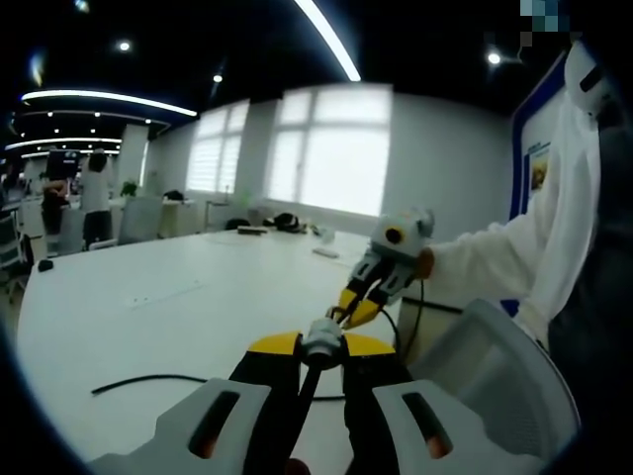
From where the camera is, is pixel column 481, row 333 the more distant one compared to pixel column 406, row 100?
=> no
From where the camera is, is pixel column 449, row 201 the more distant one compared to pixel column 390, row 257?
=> yes
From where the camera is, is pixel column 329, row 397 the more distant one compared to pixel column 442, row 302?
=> no
